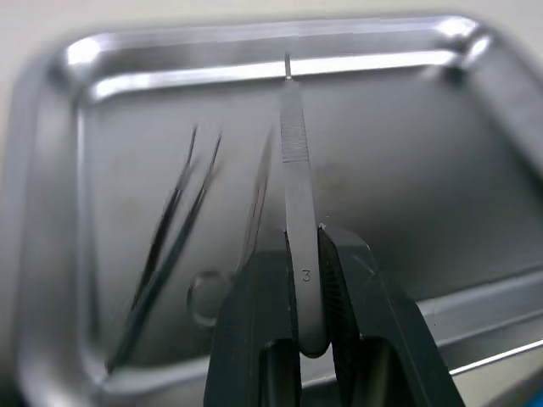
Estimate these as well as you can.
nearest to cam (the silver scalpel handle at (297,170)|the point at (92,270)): silver scalpel handle at (297,170)
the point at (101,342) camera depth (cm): 13.0
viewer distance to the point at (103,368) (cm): 12.6
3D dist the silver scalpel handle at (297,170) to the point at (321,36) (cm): 16.0
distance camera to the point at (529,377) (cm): 13.7
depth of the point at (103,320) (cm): 13.4
